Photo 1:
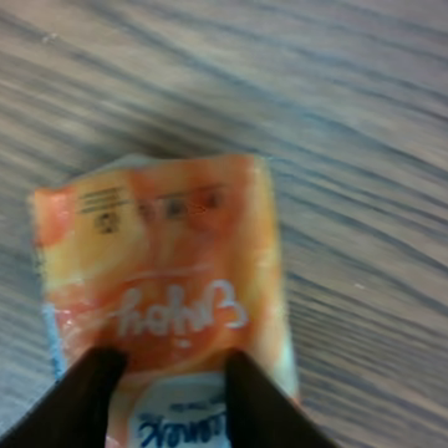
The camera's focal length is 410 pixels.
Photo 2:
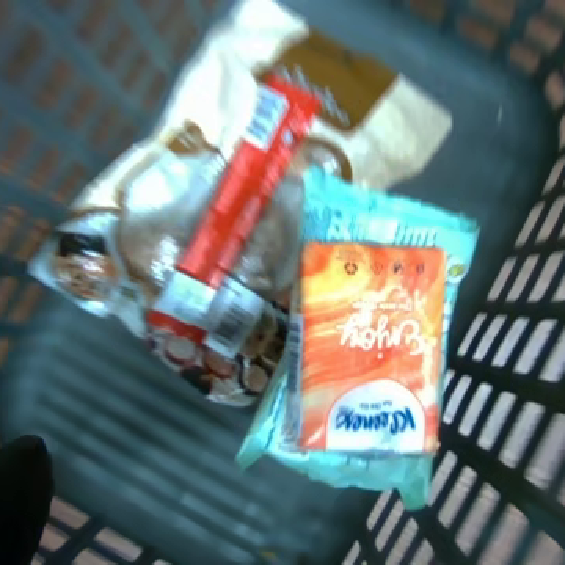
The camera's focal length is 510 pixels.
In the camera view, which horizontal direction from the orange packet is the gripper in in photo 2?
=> left
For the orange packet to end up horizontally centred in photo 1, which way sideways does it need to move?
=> right
